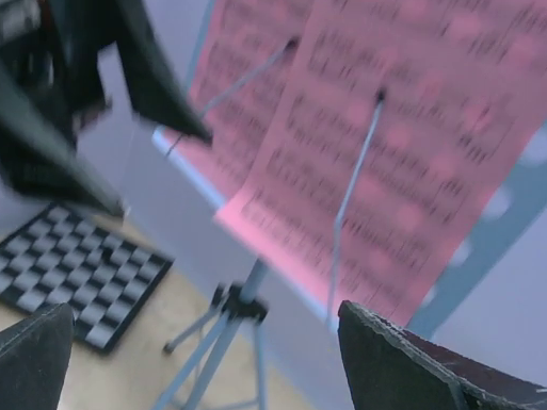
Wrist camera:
Is the pink sheet-music page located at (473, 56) in the direction the gripper goes when it moves right in the camera image?
Answer: yes
Splitting the photo down the middle, which half would be wrong to throw away if the pink sheet-music page is needed, right or left?
Answer: right
